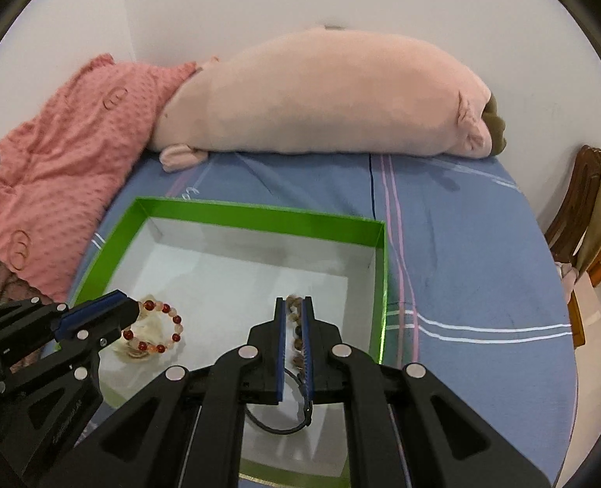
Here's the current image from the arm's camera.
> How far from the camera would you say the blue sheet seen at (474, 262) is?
0.241 m.
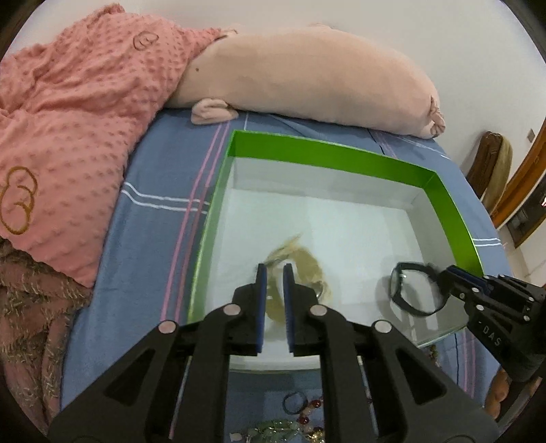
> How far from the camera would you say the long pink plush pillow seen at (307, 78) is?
0.303 m.
